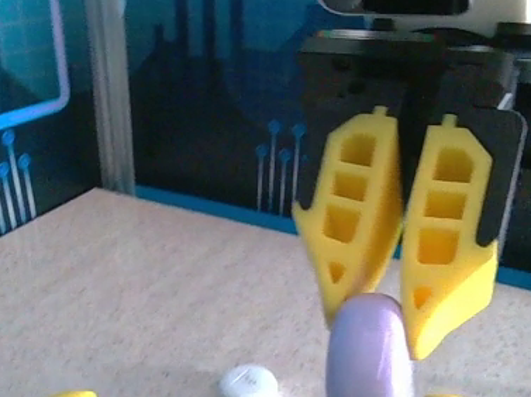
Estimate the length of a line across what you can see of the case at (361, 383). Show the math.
Physical size ≈ 2.2 cm
Edge pixels: (326, 383), (413, 383)
Size in the image = 413 - 326 = 87 px
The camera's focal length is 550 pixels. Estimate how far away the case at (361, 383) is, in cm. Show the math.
Depth = focal length × physical size / size in the image = 550 × 2.2 / 87 = 13.9 cm
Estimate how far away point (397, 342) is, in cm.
14.1
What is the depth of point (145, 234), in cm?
75.2
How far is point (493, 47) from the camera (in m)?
0.172
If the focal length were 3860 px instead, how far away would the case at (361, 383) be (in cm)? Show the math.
Depth = focal length × physical size / size in the image = 3860 × 2.2 / 87 = 97.6 cm
